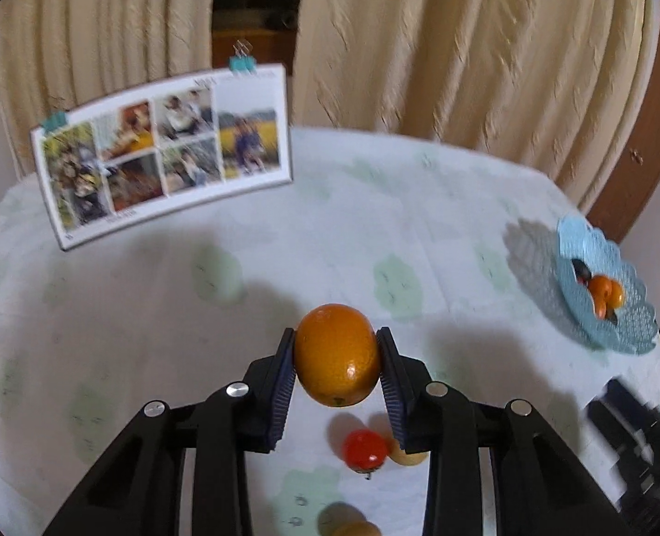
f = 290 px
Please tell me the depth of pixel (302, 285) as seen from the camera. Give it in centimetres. It's about 23.3 centimetres away.
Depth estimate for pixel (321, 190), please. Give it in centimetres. 32.5 centimetres from the camera.
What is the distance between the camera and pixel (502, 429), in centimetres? 5.7 centimetres from the camera.
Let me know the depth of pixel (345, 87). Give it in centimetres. I'd say 53.7 centimetres.
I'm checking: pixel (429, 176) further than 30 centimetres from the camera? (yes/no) yes
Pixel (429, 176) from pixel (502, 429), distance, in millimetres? It's about 383 millimetres.
